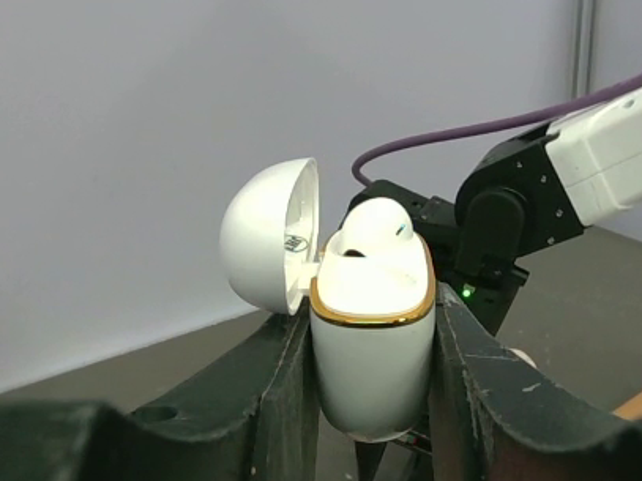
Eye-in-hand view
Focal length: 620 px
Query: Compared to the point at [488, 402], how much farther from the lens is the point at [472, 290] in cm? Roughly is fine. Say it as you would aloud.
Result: thirty centimetres
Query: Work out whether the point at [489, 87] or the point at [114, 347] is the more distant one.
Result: the point at [489, 87]
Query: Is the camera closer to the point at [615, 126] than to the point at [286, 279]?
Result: no
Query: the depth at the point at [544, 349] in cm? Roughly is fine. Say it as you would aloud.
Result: sixty-four centimetres
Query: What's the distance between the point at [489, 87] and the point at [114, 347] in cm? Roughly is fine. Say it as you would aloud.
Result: sixty-two centimetres
